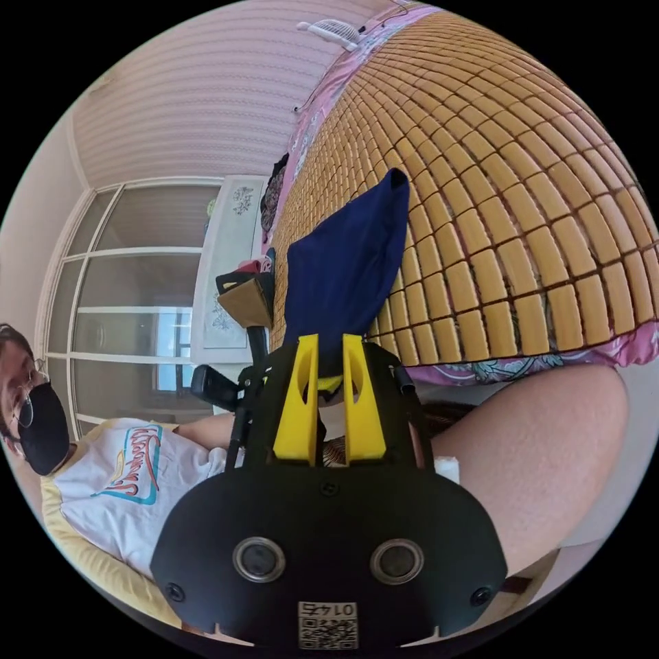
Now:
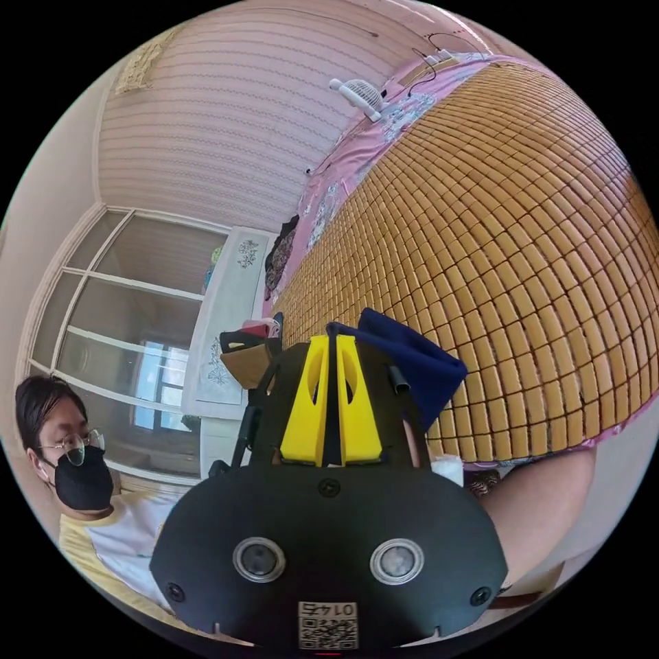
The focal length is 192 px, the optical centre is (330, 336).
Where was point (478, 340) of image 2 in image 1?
[433, 201]
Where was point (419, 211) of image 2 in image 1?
[377, 107]
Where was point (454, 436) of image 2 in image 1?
[412, 331]
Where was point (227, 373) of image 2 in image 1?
[229, 318]
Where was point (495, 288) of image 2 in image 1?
[448, 143]
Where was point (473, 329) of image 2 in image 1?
[427, 192]
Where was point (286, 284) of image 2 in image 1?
[278, 220]
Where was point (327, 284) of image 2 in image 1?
[305, 205]
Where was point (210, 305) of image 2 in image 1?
[209, 255]
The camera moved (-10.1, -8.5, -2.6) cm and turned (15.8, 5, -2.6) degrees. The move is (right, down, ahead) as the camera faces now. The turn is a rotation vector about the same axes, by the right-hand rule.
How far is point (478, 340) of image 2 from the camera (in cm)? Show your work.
Match in image 1: (433, 201)
Lens distortion: too large to triangulate
Estimated depth ≈ 20.4 cm
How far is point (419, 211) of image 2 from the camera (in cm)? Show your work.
Match in image 1: (377, 107)
Lens distortion: too large to triangulate
Estimated depth ≈ 32.3 cm
